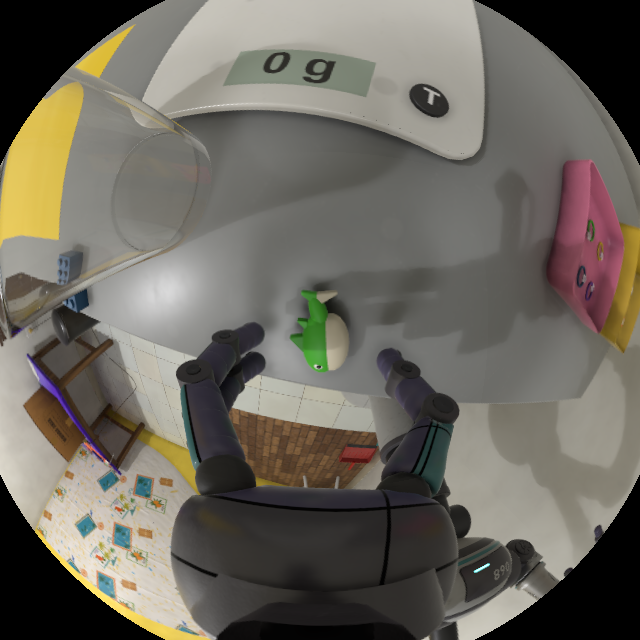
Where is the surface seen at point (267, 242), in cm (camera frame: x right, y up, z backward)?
(-2.4, 3.5, -9.2)

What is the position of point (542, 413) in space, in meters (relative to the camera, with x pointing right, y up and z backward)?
(0.698, -0.293, -0.360)

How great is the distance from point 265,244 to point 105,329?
1.78 meters

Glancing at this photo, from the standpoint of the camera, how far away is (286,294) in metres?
0.10

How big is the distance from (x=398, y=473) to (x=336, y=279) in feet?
0.27

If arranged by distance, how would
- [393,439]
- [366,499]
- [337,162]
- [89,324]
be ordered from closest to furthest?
[366,499] → [337,162] → [393,439] → [89,324]

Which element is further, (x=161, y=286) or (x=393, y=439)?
(x=393, y=439)

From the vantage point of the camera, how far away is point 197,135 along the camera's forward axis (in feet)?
0.22

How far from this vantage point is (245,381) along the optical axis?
0.276 ft

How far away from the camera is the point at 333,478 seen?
1.61m

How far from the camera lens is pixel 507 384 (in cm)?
13.1

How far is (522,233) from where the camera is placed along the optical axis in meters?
0.08

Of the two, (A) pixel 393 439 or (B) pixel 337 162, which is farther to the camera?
(A) pixel 393 439

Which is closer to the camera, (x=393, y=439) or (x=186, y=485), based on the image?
(x=393, y=439)

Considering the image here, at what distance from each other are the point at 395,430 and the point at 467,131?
1.715 ft

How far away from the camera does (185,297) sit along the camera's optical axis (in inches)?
4.05

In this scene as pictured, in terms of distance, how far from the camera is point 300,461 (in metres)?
1.46

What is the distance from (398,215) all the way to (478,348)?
10.1 centimetres

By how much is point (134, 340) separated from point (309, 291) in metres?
1.52

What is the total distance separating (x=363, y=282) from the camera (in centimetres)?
9.9

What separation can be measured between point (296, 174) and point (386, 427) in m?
0.53

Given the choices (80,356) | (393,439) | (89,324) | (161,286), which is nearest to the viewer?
(161,286)

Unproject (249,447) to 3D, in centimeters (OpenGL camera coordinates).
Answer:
(-54.8, -99.1, -140.0)
